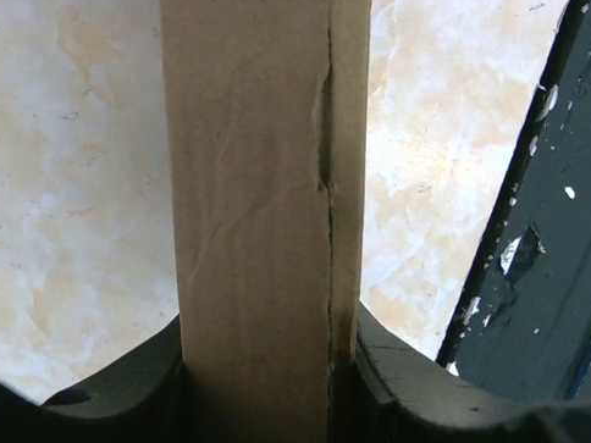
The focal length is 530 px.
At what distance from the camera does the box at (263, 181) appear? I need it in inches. 3.3 inches
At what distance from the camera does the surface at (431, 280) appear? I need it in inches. 9.2 inches
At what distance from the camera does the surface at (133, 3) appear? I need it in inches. 7.7 inches
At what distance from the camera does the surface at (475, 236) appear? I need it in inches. 9.1 inches
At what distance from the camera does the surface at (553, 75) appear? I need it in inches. 8.4 inches
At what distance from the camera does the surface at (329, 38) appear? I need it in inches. 3.1 inches
